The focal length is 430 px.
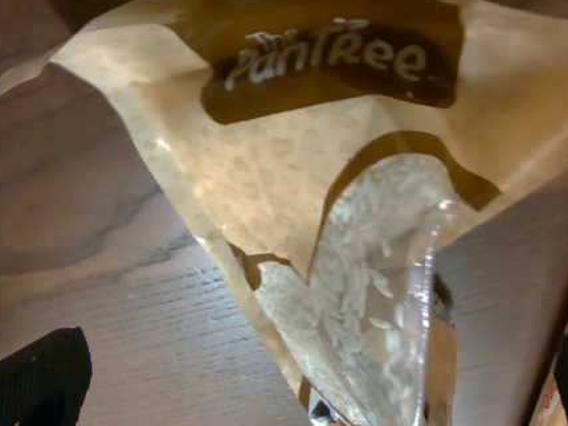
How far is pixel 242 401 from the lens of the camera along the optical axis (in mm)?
220

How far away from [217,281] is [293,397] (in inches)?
3.12

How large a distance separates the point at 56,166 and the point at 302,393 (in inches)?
5.58

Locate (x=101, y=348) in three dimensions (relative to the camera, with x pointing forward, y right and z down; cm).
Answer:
(20.8, -8.4, 6.3)

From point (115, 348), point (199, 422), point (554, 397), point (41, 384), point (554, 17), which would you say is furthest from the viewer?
point (199, 422)

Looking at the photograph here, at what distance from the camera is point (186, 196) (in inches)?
6.21

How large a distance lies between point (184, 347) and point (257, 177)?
11.3 centimetres

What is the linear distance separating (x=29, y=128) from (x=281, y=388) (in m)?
0.155

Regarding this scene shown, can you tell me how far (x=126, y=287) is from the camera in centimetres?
18.8

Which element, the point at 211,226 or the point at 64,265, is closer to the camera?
the point at 211,226

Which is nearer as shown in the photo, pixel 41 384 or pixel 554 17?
pixel 41 384

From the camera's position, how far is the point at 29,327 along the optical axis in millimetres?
206

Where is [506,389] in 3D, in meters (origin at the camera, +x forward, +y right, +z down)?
(0.200, 0.109, 0.086)

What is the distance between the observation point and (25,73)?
14.6cm

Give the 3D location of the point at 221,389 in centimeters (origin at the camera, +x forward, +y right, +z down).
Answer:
(21.7, -3.0, 8.7)

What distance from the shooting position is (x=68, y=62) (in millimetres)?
137

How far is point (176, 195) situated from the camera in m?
0.160

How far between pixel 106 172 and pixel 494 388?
19.8 centimetres

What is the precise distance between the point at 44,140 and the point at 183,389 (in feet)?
0.436

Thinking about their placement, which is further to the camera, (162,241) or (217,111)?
(162,241)

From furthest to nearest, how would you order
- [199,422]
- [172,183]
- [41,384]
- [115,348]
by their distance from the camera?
1. [199,422]
2. [115,348]
3. [172,183]
4. [41,384]

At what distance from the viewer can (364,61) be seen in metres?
0.096

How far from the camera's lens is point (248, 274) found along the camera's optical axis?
0.156 metres
